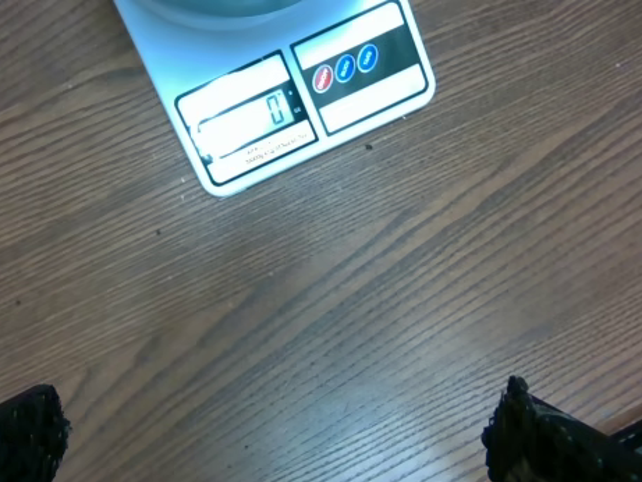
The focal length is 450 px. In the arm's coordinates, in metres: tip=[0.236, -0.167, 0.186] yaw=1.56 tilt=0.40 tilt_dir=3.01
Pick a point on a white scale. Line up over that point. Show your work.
White scale: at (280, 85)
Going straight down, the gripper lands at: (268, 286)
Gap right in the picture ≈ 0.006 m
Gap up in the picture ≈ 0.119 m
Picture right, in the arm's axes = (cos(yaw), sin(yaw)) = (cos(1.56), sin(1.56)) = (0.011, 1.000)
Picture up, in the arm's axes = (-sin(yaw), cos(yaw)) = (-1.000, 0.011)
Move = gap right * picture right + gap up * picture up = 0.006 * (0.011, 1.000) + 0.119 * (-1.000, 0.011) = (-0.119, 0.007) m
New position = tip + move = (0.236, -0.167) + (-0.119, 0.007) = (0.117, -0.160) m
Distance to move = sqrt((-0.119)^2 + 0.007^2) = 0.119 m
Lined up before moving (within 0.02 m)? 0.119 >= 0.02, so no
